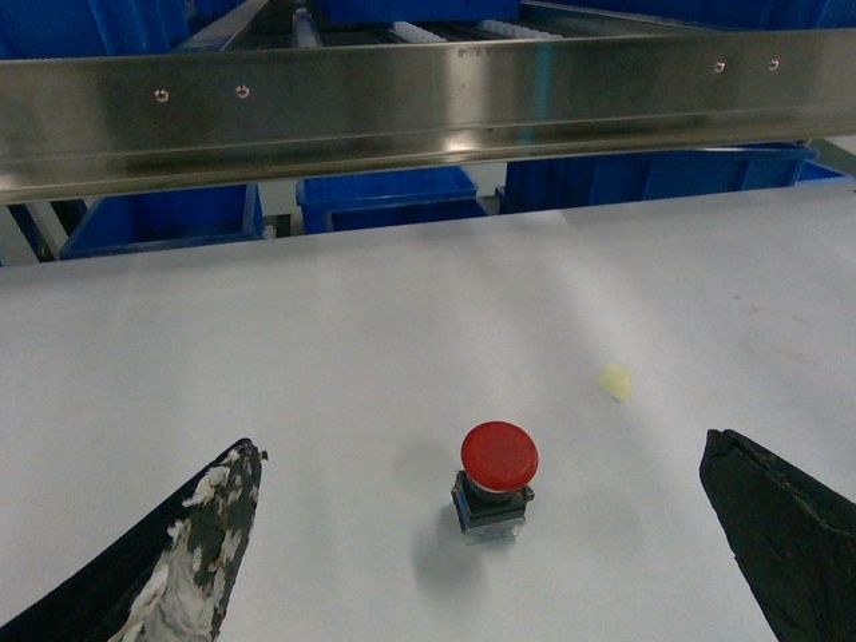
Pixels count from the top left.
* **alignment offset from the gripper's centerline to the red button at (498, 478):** Right: 1.9 centimetres; down: 11.9 centimetres.
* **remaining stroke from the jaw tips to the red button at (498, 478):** 10.8 centimetres.
